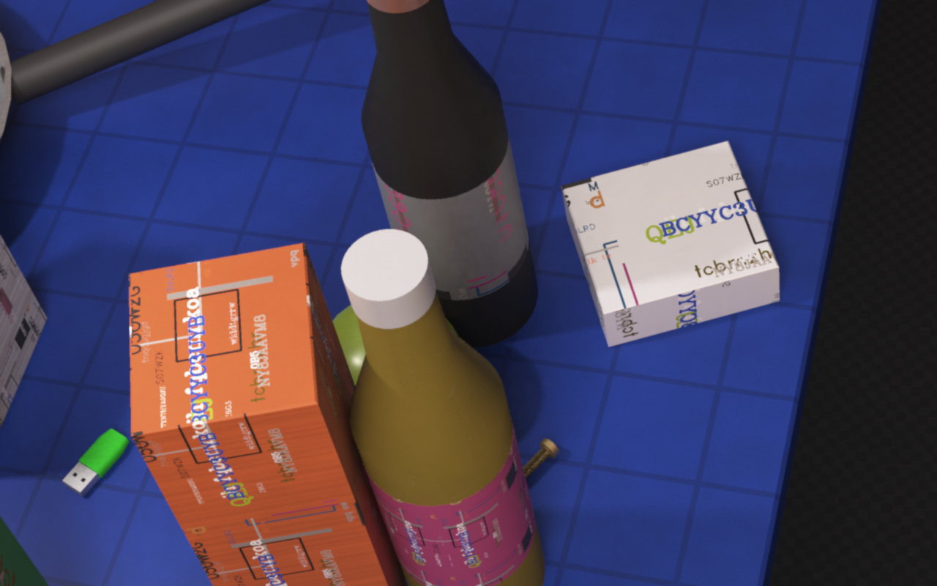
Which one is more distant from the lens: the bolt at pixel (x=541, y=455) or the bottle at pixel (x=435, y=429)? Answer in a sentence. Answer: My answer is the bolt.
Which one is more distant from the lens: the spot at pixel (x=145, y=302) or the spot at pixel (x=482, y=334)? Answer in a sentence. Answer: My answer is the spot at pixel (x=482, y=334).
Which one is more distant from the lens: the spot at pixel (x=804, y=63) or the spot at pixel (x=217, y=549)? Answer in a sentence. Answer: My answer is the spot at pixel (x=804, y=63).
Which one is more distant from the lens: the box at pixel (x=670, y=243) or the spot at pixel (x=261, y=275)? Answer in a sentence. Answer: My answer is the box at pixel (x=670, y=243).
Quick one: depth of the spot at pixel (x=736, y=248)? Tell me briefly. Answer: Estimated at 0.903 meters.
